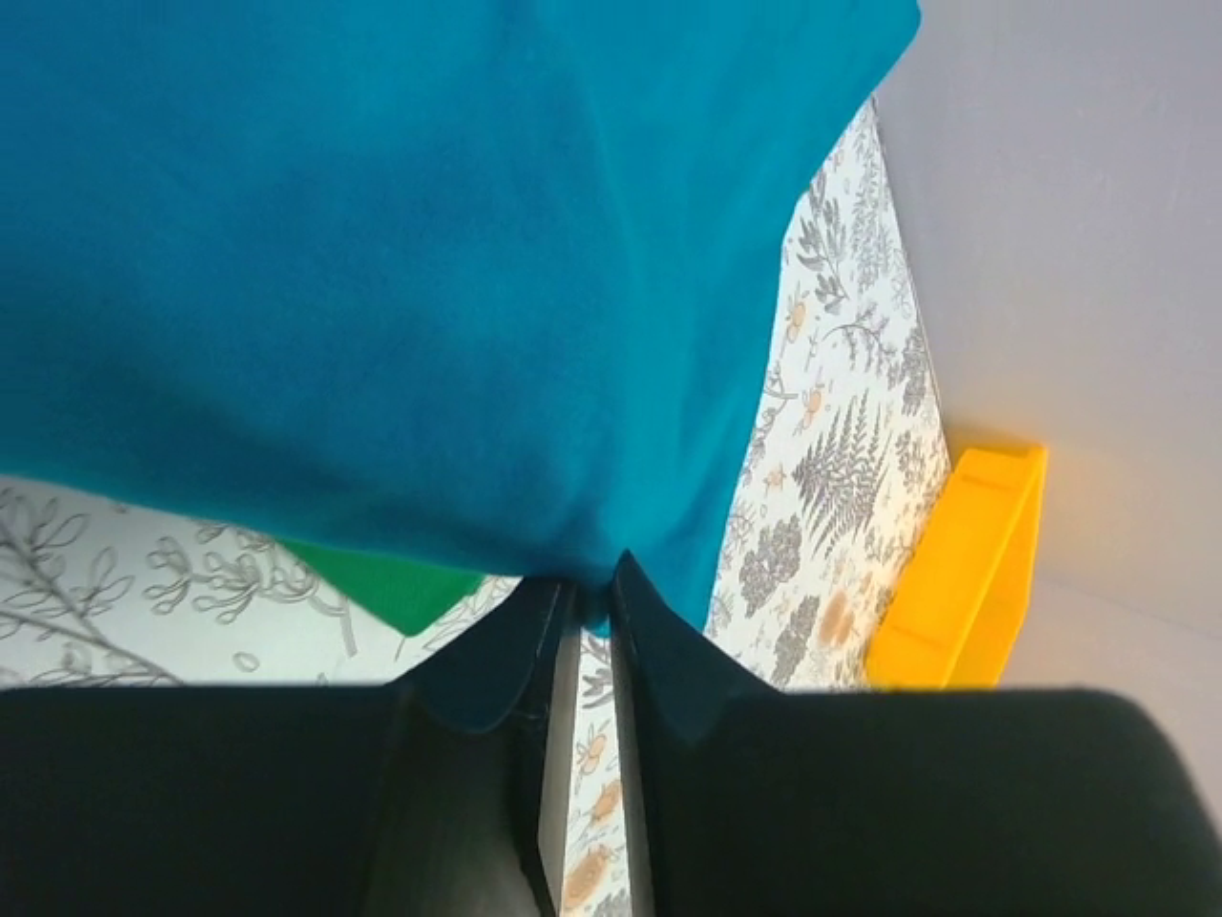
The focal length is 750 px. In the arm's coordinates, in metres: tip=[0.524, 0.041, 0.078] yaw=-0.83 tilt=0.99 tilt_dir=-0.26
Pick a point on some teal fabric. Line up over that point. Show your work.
Teal fabric: at (396, 277)
Spot straight below the gripper: (539, 535)
Gap right in the picture ~ -0.017 m
Gap up in the picture ~ 0.053 m
Picture right, in the arm's axes = (cos(yaw), sin(yaw)) = (cos(-0.83), sin(-0.83)) = (0.675, -0.738)
Picture up, in the arm's axes = (-sin(yaw), cos(yaw)) = (0.738, 0.675)
Move = gap right * picture right + gap up * picture up = -0.017 * (0.675, -0.738) + 0.053 * (0.738, 0.675) = (0.028, 0.048) m
Goal = tip + move = (0.524, 0.041) + (0.028, 0.048) = (0.552, 0.089) m
Distance to move = sqrt(0.028**2 + 0.048**2) = 0.056 m
Lined up already (within 0.02 m)? 0.056 >= 0.02, so no
